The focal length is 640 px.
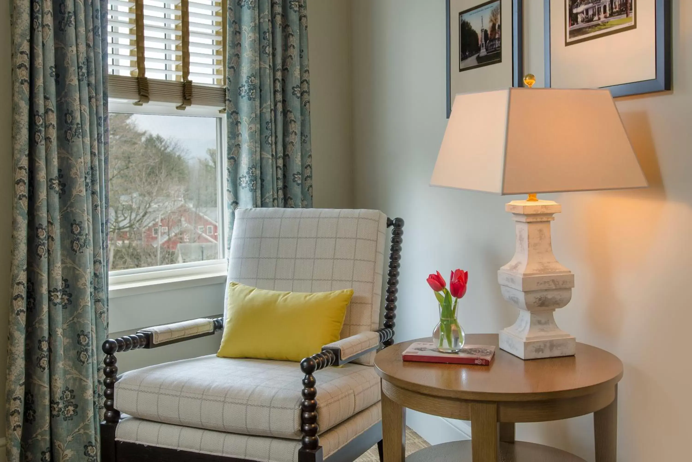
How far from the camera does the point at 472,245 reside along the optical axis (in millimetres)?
2520

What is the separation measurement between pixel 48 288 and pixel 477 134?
1.75 m

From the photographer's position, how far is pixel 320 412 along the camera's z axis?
189cm

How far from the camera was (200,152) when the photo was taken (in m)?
3.10

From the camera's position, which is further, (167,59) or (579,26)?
(167,59)

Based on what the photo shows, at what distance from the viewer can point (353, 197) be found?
3453mm

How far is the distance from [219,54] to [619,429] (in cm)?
235

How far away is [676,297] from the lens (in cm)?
167

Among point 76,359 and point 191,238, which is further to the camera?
point 191,238

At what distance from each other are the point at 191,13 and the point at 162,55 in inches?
9.5

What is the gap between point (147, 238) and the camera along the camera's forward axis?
2955 millimetres

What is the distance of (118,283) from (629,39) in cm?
224

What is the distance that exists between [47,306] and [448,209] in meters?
1.62

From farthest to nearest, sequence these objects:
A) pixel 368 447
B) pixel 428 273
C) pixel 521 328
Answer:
1. pixel 428 273
2. pixel 368 447
3. pixel 521 328

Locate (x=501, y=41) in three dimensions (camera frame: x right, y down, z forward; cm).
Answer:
(56, -68, 228)

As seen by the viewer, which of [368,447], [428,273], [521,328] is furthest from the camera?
[428,273]

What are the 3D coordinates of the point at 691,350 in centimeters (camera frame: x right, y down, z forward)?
(88, 31, 163)

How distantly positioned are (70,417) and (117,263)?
0.68 meters

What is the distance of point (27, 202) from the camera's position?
7.90 feet

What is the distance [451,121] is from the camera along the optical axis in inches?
70.7

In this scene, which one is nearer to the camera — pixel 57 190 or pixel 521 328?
pixel 521 328

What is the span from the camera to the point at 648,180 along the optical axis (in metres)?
1.75

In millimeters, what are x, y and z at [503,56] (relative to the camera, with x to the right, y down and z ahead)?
(562, -621, 2279)
